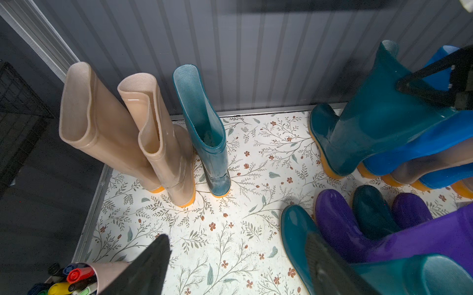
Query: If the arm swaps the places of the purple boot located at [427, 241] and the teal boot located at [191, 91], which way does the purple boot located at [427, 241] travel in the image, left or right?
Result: left
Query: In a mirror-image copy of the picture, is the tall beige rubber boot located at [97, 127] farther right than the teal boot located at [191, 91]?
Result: yes
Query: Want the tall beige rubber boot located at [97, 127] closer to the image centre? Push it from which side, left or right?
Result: left
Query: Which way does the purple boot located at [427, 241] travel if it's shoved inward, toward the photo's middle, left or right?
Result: left
